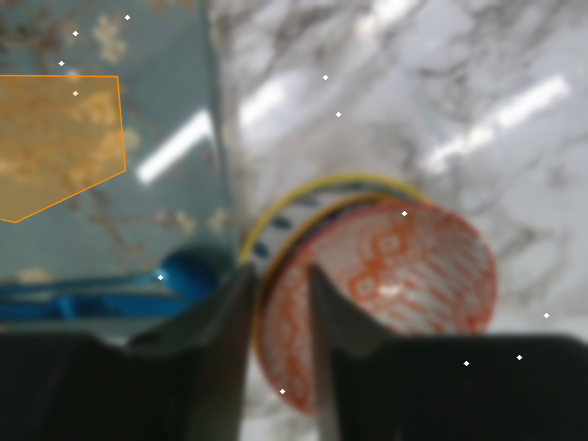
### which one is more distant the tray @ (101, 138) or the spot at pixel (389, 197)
tray @ (101, 138)

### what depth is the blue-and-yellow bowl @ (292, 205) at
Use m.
0.172

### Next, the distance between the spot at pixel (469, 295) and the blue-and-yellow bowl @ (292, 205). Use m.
0.102

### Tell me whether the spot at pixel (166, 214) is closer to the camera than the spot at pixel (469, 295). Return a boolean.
False

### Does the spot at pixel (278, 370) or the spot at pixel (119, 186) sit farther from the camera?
spot at pixel (119, 186)

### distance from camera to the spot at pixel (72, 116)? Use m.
0.223

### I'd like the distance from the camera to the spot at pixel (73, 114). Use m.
0.222

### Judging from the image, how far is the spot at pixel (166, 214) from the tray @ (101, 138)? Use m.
0.062

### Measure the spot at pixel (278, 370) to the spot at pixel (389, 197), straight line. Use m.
0.096

